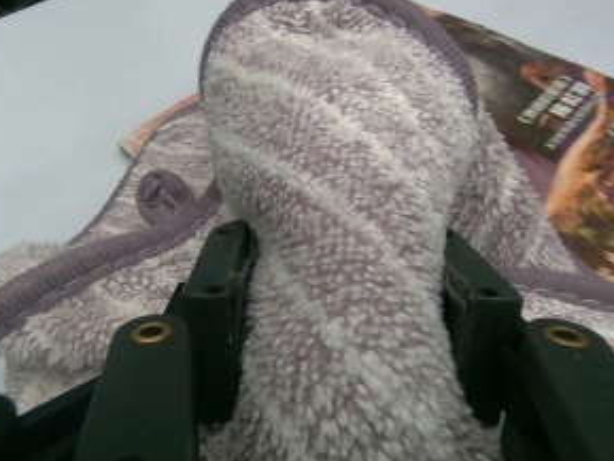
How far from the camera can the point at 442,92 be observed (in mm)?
100

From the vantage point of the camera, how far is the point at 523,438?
0.219ft

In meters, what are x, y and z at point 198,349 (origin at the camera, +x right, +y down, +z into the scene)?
(-0.017, 0.018, 0.070)

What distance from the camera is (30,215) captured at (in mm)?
203

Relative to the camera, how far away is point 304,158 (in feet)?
0.284

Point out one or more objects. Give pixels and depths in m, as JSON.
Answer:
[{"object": "cloth", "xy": [345, 168], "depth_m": 0.085}]

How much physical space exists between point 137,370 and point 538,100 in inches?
8.94

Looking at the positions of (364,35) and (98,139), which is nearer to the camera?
(364,35)

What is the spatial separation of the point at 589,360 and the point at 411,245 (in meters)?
0.030

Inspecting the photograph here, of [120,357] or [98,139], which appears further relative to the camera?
[98,139]

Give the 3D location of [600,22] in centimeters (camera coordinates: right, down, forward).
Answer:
(17.6, -12.5, 28.5)

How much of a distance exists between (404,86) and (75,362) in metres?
0.088

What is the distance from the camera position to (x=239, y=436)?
2.73 inches

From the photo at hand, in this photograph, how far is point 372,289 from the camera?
0.241ft

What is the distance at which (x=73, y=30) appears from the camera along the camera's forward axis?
30.8 centimetres

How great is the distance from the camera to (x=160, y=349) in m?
0.063

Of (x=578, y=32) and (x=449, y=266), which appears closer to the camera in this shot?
(x=449, y=266)

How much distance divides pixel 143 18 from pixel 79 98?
9.4 cm
